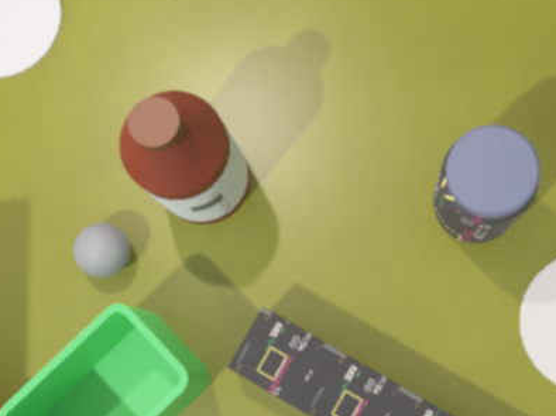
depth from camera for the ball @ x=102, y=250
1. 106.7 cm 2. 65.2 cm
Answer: 2
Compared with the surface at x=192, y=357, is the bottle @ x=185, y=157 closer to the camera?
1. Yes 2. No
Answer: 1
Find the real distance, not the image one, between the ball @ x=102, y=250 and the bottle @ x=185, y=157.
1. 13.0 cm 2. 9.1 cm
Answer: 1
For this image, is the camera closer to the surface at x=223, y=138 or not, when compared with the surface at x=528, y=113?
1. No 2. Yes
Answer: 2
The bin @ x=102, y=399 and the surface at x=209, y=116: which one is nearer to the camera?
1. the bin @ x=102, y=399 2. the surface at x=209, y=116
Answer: 2
